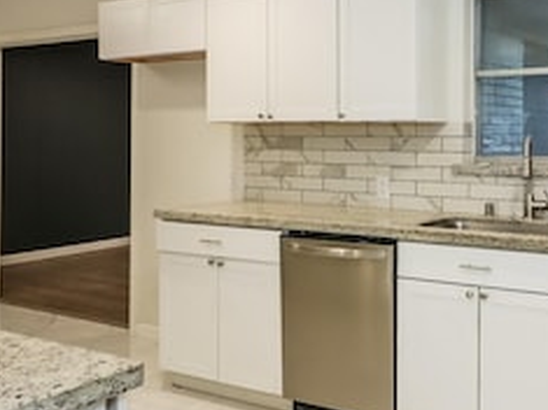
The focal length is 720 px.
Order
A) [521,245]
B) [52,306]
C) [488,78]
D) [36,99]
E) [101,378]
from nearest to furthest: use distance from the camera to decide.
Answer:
1. [101,378]
2. [521,245]
3. [488,78]
4. [52,306]
5. [36,99]

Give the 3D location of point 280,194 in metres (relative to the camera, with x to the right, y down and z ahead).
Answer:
(0.06, -0.06, 4.21)

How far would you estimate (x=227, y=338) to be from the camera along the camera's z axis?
11.9 feet

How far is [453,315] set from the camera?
9.19 ft

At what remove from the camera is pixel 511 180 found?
325cm

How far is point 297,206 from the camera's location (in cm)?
396

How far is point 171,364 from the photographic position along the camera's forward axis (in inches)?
153

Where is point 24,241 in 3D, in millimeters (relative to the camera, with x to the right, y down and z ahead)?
(-2435, 357, 8069)

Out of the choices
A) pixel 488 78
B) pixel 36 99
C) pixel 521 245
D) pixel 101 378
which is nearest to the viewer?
pixel 101 378

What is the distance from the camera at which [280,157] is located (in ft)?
13.8

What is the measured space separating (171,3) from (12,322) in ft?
8.86

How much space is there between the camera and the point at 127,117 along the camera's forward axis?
875cm

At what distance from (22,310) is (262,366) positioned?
3.03 meters

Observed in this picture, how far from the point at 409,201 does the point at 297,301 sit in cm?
81

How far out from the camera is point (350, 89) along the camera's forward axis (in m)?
3.46

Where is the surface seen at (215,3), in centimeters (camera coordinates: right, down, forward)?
(-28, -108, 398)

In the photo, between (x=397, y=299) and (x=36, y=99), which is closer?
(x=397, y=299)

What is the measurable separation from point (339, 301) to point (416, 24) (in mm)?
1305

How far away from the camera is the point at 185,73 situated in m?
4.72

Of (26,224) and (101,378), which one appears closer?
(101,378)

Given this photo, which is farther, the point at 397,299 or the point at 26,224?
the point at 26,224

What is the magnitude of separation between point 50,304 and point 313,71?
3474 mm

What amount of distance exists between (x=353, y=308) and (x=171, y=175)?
83.5 inches
